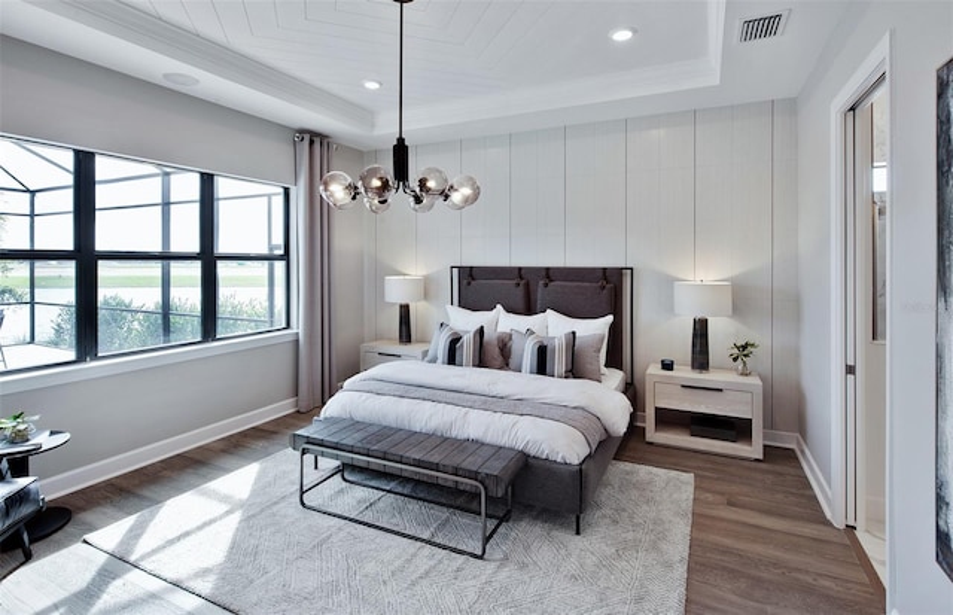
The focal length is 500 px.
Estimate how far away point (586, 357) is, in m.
3.811
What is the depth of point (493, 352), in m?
4.133
